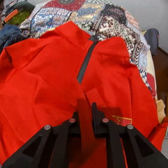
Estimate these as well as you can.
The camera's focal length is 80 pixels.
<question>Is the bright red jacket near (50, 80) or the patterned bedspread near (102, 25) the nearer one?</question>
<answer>The bright red jacket.</answer>
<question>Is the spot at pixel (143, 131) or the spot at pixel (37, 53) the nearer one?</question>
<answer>The spot at pixel (143, 131).</answer>
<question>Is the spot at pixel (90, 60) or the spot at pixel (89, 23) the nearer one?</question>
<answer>The spot at pixel (90, 60).</answer>
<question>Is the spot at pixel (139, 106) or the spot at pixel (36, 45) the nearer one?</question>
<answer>The spot at pixel (139, 106).</answer>
